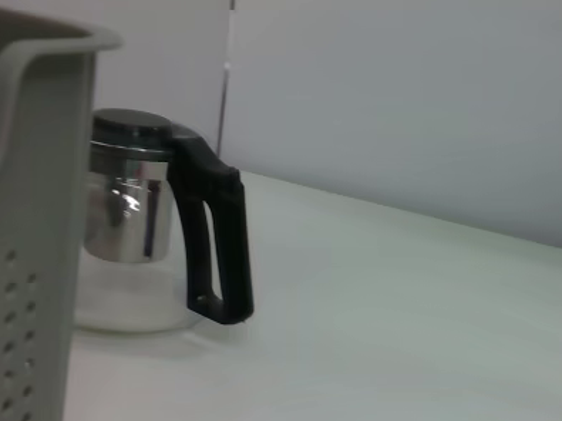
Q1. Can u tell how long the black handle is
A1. 10.9 centimeters

